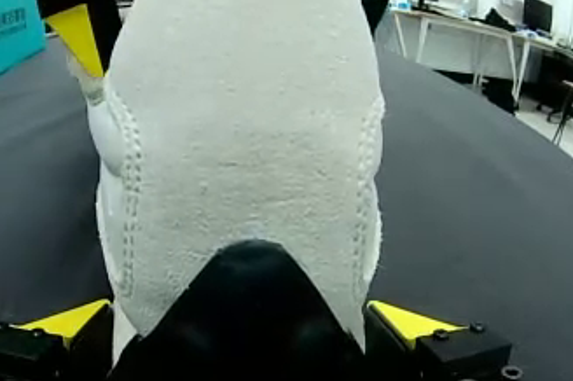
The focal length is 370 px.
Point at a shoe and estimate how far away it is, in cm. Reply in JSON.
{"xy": [245, 91], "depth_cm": 7.1}
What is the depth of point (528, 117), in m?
2.753
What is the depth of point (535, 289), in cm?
13.0
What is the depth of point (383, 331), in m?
0.085
